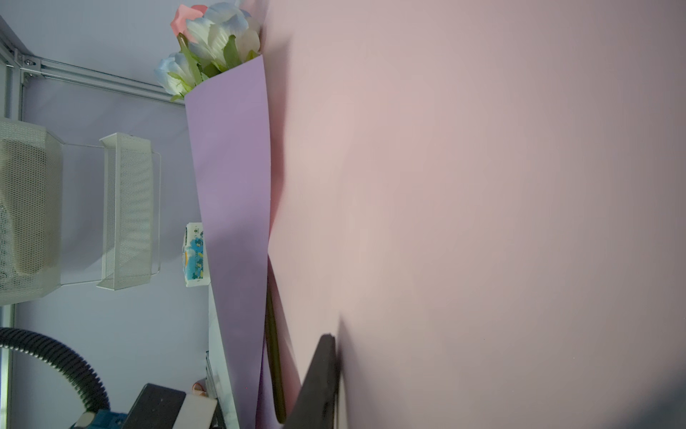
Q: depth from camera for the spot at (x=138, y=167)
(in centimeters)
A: Roughly 56.2cm from the viewpoint.
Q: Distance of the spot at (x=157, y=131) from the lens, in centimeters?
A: The spot at (x=157, y=131) sits about 69.1cm away.
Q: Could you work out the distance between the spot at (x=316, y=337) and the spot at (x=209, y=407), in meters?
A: My estimate is 0.117m.
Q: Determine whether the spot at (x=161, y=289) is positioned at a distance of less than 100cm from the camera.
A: yes
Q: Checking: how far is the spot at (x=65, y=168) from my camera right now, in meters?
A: Roughly 0.578m from the viewpoint.
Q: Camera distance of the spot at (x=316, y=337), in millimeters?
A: Approximately 96mm.
